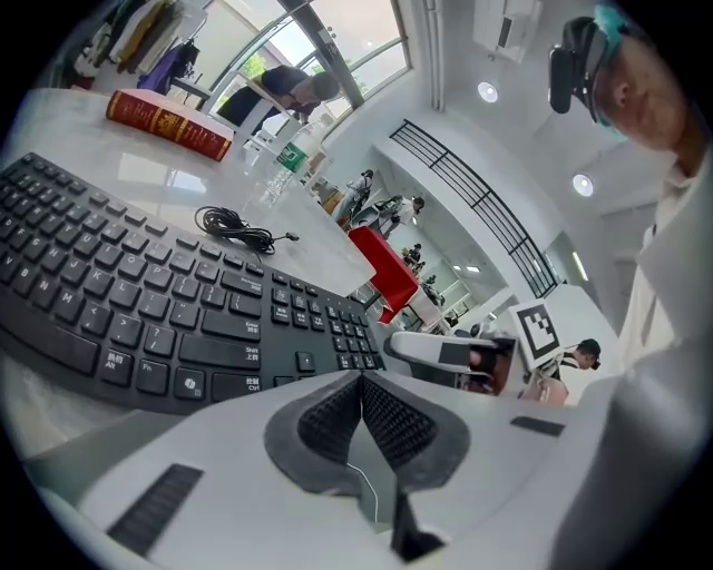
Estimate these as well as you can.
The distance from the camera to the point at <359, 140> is 317.6 cm.
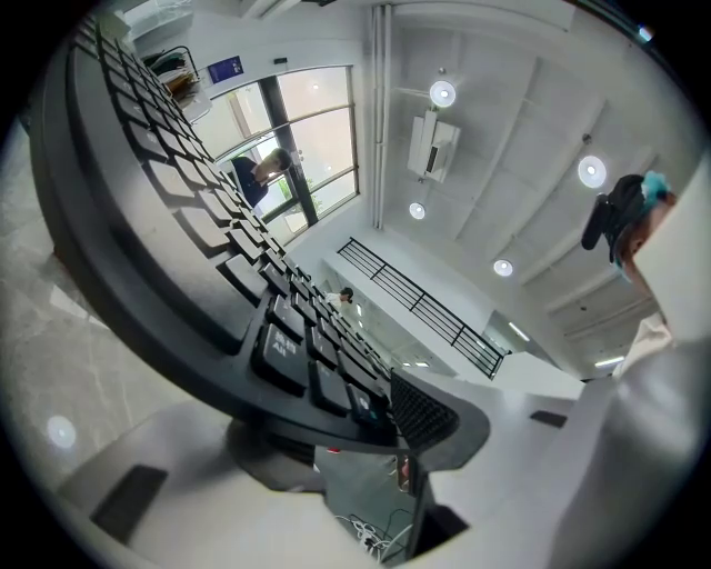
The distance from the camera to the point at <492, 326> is 319.2 cm.
